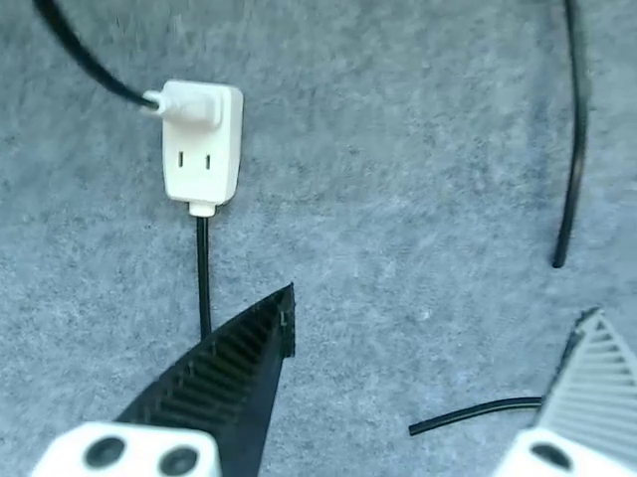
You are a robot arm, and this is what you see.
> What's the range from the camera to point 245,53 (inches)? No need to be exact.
7in.
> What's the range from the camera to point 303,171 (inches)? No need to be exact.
8in.
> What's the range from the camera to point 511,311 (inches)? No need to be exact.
8in.
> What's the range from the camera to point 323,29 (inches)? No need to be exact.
7in.
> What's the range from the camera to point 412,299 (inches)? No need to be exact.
8in.
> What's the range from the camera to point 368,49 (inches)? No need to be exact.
7in.
